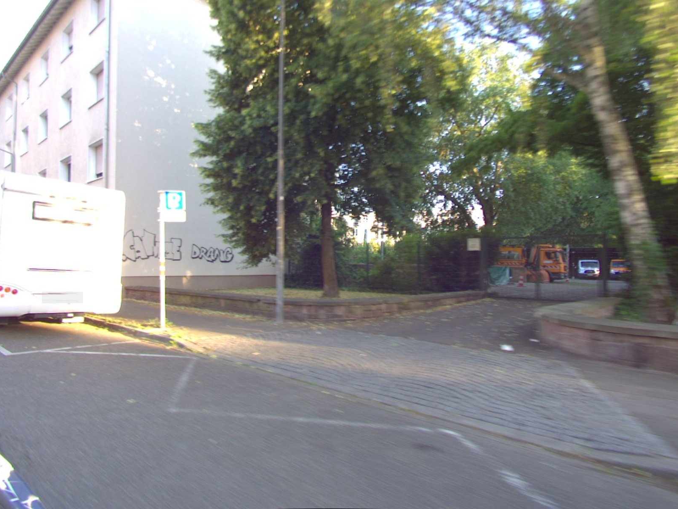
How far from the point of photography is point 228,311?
11.5m

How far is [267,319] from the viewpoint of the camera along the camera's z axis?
33.9 ft

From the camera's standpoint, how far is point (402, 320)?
9.72 metres

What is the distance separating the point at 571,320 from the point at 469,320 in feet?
11.1

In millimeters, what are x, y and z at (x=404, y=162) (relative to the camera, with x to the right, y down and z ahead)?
(1809, -2462, 11689)

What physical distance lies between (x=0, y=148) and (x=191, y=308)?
1091 inches

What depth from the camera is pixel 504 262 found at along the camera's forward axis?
573 inches

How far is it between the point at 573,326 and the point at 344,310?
15.9 ft

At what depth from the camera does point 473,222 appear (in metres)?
30.3

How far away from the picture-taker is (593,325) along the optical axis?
5985mm

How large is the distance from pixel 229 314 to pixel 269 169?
394cm

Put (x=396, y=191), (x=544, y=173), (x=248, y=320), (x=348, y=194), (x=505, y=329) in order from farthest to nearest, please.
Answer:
1. (x=544, y=173)
2. (x=348, y=194)
3. (x=396, y=191)
4. (x=248, y=320)
5. (x=505, y=329)

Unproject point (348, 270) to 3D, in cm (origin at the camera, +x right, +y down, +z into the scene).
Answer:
(47, 76, 2035)

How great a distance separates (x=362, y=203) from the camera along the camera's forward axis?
13.6m

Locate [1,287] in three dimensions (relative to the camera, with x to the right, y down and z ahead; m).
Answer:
(-6.34, 0.60, 7.82)

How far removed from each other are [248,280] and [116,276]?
1084cm

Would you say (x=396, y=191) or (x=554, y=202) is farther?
(x=554, y=202)

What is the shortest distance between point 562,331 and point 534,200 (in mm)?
26138

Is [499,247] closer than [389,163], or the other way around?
[389,163]

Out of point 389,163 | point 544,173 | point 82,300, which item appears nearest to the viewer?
point 82,300

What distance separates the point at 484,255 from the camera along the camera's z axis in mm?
14876

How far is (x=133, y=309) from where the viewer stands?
12907 mm

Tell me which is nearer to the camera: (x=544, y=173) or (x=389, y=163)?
(x=389, y=163)
